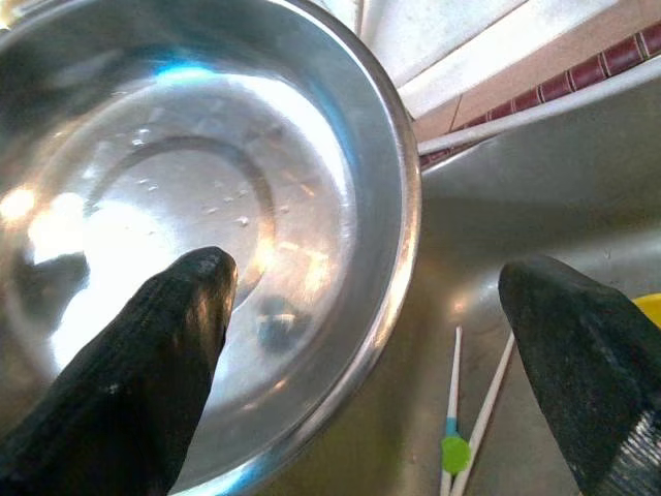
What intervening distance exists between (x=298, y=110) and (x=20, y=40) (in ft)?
0.324

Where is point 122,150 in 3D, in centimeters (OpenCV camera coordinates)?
(-8.0, -3.6, 16.0)

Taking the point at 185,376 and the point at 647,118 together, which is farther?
the point at 647,118

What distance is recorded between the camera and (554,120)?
266 mm

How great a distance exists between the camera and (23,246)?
6.13 inches

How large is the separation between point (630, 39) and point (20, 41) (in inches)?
12.23

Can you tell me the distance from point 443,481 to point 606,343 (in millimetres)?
298

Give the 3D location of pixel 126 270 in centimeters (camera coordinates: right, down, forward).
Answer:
(-7.3, 1.0, 15.1)

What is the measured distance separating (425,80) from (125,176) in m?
0.300

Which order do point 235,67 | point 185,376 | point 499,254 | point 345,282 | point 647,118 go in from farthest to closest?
point 499,254, point 647,118, point 235,67, point 345,282, point 185,376

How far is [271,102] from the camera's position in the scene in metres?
0.152

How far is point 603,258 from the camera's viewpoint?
315 millimetres

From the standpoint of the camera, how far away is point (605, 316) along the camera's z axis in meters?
0.068

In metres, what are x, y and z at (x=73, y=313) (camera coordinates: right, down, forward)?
(-0.090, 0.025, 0.147)

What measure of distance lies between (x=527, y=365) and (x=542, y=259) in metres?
0.024

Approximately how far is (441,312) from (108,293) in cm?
30.3

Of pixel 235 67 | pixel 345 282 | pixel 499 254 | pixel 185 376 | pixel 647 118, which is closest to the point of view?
pixel 185 376

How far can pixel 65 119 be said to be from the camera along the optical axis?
6.30 inches

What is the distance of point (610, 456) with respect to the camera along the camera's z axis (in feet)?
0.211

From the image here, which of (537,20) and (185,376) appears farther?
(537,20)

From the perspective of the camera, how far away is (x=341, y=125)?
137 mm

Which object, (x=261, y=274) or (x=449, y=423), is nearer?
(x=261, y=274)

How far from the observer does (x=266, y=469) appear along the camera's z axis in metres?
0.088
